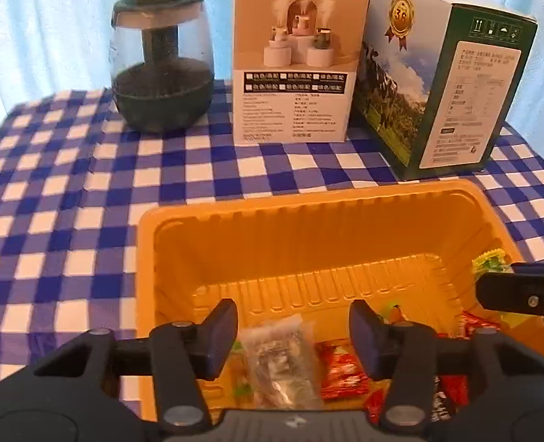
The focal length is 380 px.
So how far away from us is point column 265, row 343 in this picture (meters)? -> 0.237 meters
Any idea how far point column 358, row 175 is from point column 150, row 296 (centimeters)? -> 26.6 centimeters
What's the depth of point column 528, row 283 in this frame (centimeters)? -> 14.0 centimeters
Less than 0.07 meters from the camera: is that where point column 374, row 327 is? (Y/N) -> N
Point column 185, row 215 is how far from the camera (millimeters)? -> 255 millimeters
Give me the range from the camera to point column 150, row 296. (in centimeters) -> 21.2 centimeters
